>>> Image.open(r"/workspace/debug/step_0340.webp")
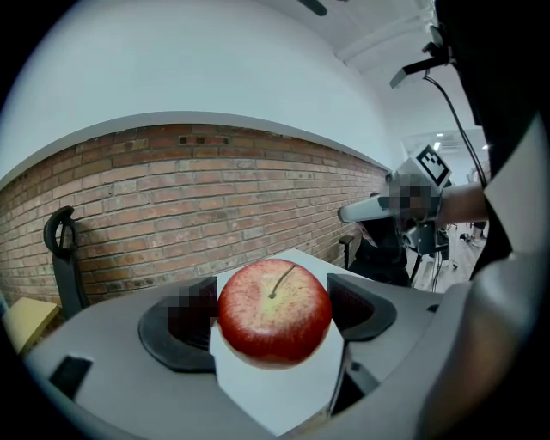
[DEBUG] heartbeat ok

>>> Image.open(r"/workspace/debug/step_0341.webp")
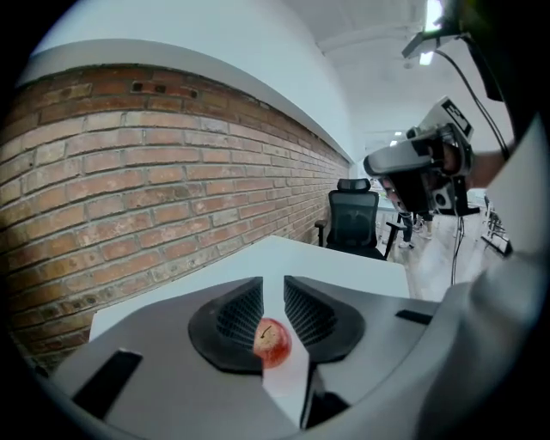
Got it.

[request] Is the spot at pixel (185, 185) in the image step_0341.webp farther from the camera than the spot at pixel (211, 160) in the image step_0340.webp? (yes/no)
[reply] no
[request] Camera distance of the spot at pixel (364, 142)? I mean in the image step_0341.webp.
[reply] 252.8 centimetres
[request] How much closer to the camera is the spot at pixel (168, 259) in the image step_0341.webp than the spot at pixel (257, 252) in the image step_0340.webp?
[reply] 33.3 centimetres
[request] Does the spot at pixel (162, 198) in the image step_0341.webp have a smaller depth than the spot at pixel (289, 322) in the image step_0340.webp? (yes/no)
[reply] no
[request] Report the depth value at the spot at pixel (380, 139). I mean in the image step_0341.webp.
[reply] 243.2 centimetres
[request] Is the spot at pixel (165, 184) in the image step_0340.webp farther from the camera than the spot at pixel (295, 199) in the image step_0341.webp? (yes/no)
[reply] no
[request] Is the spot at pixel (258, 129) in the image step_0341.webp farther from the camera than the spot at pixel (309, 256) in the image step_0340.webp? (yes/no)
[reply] no
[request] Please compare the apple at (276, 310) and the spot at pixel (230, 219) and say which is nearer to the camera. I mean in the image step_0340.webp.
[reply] the apple at (276, 310)
